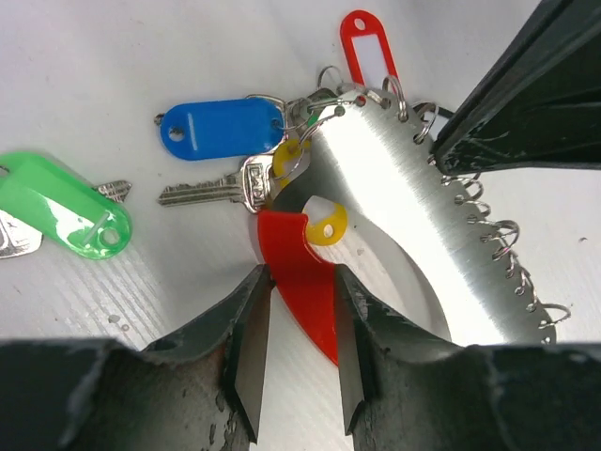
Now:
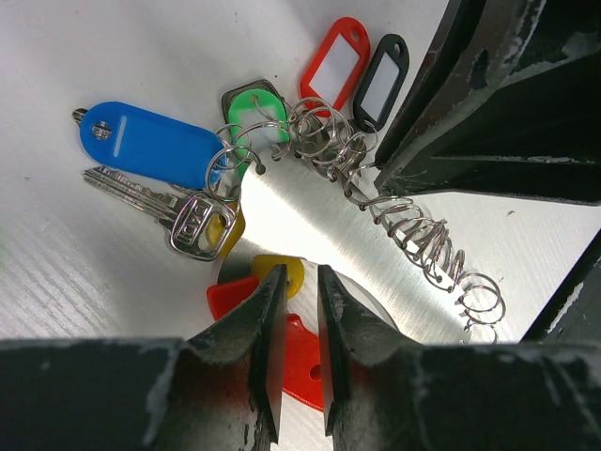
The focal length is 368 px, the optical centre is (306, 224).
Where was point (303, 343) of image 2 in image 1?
hidden
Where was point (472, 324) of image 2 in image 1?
hidden
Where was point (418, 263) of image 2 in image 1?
hidden
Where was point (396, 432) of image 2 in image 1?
on the gripper
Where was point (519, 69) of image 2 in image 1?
out of view
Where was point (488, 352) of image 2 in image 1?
on the gripper
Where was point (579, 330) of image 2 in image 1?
out of view
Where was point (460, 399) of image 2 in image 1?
on the gripper
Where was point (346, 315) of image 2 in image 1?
on the gripper
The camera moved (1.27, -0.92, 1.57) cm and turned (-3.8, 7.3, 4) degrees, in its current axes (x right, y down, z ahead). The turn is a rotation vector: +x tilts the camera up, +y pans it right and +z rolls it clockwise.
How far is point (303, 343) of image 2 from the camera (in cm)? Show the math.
Same point in image 1: hidden, so can't triangulate
Depth by eye ≈ 14.8 cm
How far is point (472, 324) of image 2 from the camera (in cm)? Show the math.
Same point in image 1: hidden, so can't triangulate
Depth by eye ≈ 20.6 cm
